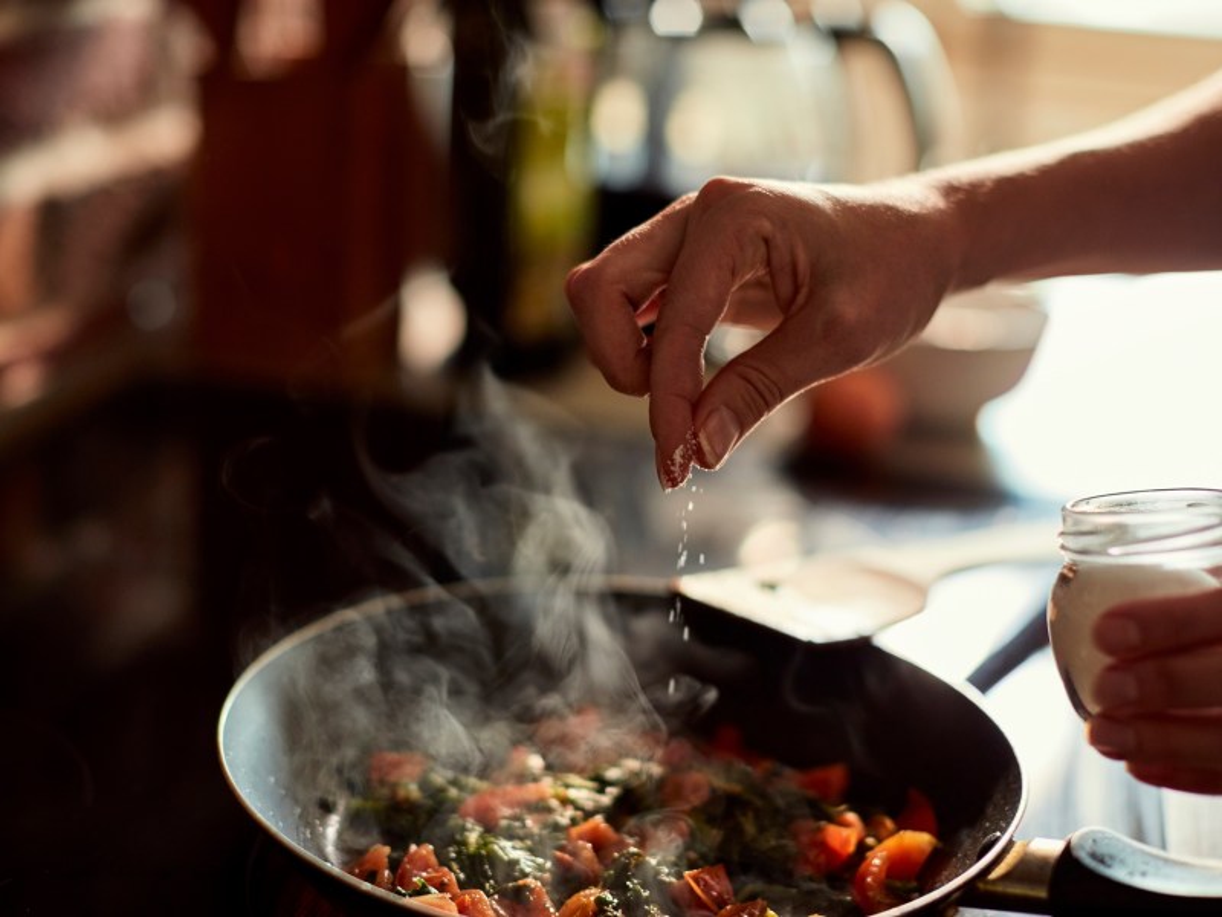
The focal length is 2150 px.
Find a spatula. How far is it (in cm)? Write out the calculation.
Pixel: (860, 581)
Opposite edges: (680, 596), (1056, 544)
Span in pixels = sqrt((1056 - 680)^2 + (596 - 544)^2) = 380 px
Real span ≈ 13.5 cm
Distance from the camera = focal length * real span / span in pixels = 2150 * 13.5 / 380 = 76.4 cm
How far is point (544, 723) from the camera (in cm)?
72.2
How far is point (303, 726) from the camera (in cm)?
66.5
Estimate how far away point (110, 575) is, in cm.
88.6
